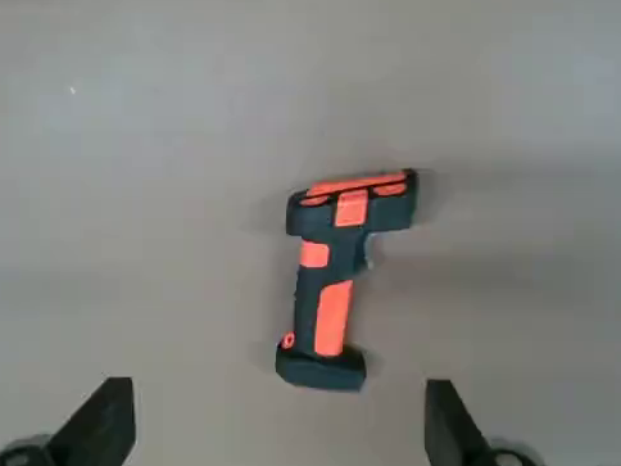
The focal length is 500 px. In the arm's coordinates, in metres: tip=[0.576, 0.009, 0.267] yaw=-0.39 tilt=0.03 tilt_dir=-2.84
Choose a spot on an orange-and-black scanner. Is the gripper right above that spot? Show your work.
Orange-and-black scanner: pixel (336, 275)
Going straight down, the gripper lands at: (309, 248)
Error right in the picture: about 0.021 m
Error up in the picture: about -0.023 m
Picture right, in the arm's axes = (cos(yaw), sin(yaw)) = (cos(-0.39), sin(-0.39)) = (0.925, -0.380)
Picture up, in the arm's axes = (-sin(yaw), cos(yaw)) = (0.380, 0.925)
Move = error right * picture right + error up * picture up = 0.021 * (0.925, -0.380) + (-0.023) * (0.380, 0.925) = (0.011, -0.029) m
Target = tip + move = (0.576, 0.009) + (0.011, -0.029) = (0.587, -0.020) m
Length of the move = sqrt(0.011^2 + (-0.029)^2) = 0.031 m
Lined up (within 0.02 m)? 0.031 >= 0.02, so no
